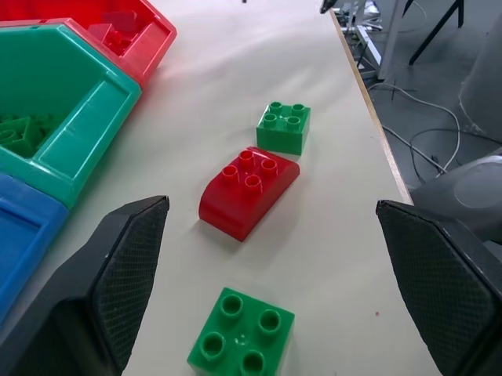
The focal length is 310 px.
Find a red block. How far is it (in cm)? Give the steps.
Pixel: (239, 196)
Edges: (222, 169), (269, 208)
Span in the image = √((269 − 222)² + (208 − 169)²) = 61 px
True span ≈ 3.5 cm
Distance = focal length × true span / span in the image = 310 × 3.5 / 61 = 17.8 cm
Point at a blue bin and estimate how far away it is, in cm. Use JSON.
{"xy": [32, 217], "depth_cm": 14.4}
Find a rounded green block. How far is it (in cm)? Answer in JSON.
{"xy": [98, 97], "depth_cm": 20.9}
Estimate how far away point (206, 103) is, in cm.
27.3
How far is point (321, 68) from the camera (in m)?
0.299
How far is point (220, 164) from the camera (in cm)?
21.8
